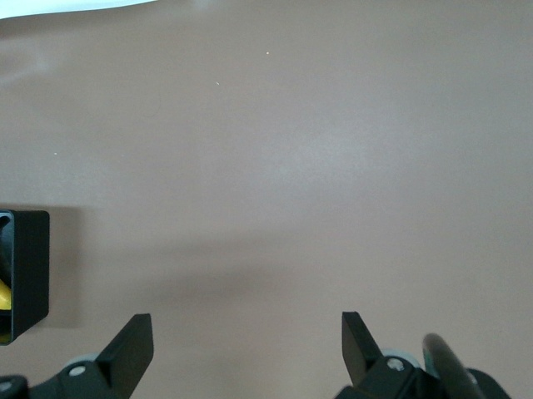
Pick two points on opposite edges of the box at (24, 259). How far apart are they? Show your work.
True size ≈ 22.5 cm
Opposite edges: (24, 210), (24, 332)
Apparent size = 332 − 210 = 122 px
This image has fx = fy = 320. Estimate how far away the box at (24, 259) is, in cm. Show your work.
Depth = focal length × true size ÷ apparent size = 320 × 22.5 ÷ 122 = 59.0 cm
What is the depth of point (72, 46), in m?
0.65
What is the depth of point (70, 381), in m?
0.10
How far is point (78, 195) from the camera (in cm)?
65.8
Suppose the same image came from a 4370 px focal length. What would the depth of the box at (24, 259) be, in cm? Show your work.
Depth = focal length × true size ÷ apparent size = 4370 × 22.5 ÷ 122 = 805.9 cm
